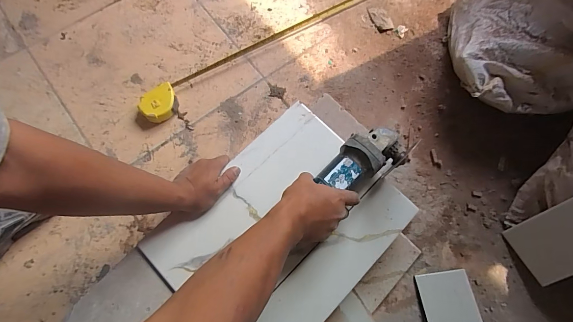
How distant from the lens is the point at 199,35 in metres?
0.76

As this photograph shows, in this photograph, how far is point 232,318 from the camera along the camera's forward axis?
0.936 feet

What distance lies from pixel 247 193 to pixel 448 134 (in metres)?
0.47

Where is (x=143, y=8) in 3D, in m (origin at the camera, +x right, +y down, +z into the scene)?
(-0.355, -0.379, 0.773)

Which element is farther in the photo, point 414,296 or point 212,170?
point 414,296

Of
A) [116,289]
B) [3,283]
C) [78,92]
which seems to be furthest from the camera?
[78,92]

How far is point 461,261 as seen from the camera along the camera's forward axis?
622 mm

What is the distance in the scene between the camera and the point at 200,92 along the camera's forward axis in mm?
717

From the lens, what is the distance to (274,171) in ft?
1.90

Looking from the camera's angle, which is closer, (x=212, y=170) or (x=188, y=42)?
(x=212, y=170)

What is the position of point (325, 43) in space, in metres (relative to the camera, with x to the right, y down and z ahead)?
(0.096, -0.291, 0.771)

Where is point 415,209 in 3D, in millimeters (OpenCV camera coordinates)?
(233, 87, 560)

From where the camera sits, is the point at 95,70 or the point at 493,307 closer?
the point at 493,307

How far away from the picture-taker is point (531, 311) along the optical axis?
23.29 inches

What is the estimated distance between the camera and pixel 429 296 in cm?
59.2

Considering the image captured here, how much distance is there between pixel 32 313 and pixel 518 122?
1057 millimetres

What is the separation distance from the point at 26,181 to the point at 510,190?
815 mm

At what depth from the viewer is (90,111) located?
685 mm

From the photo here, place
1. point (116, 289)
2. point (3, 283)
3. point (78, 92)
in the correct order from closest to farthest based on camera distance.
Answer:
point (116, 289) < point (3, 283) < point (78, 92)

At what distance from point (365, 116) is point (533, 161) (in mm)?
379

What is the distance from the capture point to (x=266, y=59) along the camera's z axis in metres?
0.75

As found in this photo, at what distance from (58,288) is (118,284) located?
0.16 m

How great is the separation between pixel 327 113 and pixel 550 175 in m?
0.43
